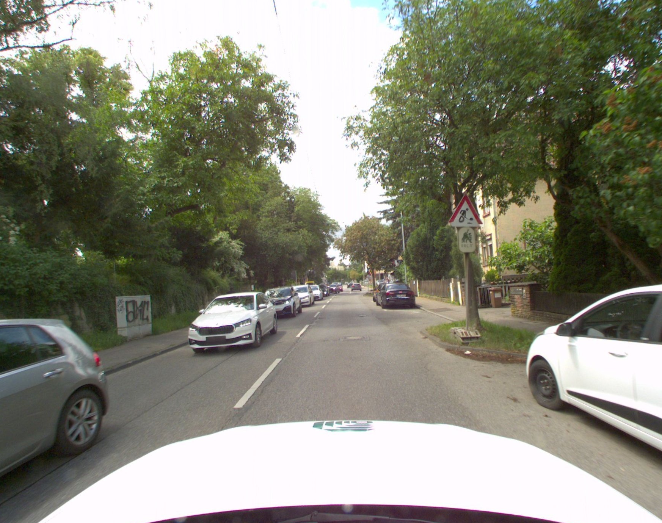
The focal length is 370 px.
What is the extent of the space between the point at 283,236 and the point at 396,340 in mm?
32875

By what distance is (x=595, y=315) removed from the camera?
360cm

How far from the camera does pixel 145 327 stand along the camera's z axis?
42.2 ft

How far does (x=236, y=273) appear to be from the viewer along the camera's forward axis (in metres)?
34.0

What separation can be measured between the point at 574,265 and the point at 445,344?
5146mm

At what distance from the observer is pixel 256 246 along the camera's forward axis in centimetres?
3904

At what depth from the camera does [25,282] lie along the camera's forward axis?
376 inches

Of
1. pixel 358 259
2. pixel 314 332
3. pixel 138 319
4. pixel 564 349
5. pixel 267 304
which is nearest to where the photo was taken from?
pixel 564 349

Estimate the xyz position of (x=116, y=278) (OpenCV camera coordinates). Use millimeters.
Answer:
(-8778, 718, 15237)

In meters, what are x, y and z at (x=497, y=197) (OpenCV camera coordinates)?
(5.01, -1.89, 11.06)

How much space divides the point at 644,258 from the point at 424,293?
20.2m

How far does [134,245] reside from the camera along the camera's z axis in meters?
13.5

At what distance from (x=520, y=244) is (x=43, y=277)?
2157cm

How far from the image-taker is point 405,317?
15.3 m

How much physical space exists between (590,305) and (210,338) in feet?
25.6

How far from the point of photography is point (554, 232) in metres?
10.9

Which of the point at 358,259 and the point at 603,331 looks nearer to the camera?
the point at 603,331

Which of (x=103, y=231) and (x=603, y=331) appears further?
(x=103, y=231)

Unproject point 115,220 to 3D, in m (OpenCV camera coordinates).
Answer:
(-7.18, -1.33, 12.52)

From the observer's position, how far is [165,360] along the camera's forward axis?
29.0 ft

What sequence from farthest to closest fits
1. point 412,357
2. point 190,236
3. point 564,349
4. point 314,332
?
point 190,236 > point 314,332 > point 412,357 > point 564,349

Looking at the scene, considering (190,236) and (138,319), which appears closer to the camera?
(138,319)

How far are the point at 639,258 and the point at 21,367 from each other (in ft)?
34.7
